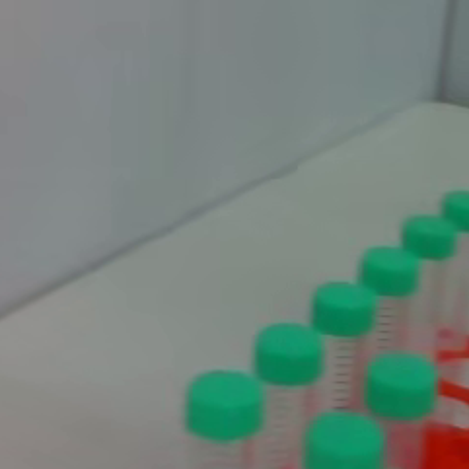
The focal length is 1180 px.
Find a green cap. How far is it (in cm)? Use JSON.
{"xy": [345, 444], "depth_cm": 29.5}
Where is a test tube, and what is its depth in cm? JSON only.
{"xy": [224, 399], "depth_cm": 31.1}
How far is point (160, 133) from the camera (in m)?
0.667
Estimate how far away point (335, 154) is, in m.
0.853
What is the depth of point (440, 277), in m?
0.441
